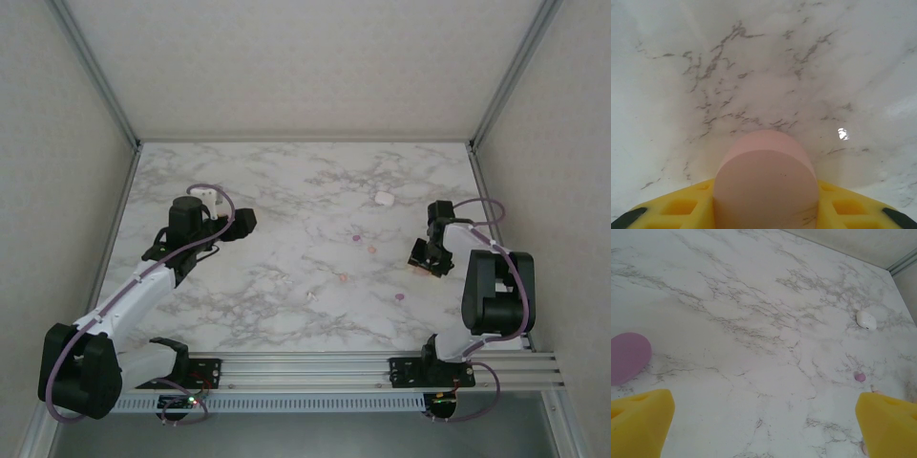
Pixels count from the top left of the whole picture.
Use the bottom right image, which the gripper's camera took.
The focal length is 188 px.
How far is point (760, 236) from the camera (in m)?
0.418
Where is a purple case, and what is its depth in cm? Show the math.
Position in the image: (628, 356)
Edge pixels: (631, 332), (631, 379)
Span in pixels = 379 − 332 = 47 px
Actual span ≈ 5.0 cm
Depth = focal length × actual span / span in pixels = 188 × 5.0 / 47 = 20.0 cm
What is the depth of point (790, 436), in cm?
26.9
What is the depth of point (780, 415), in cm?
27.5
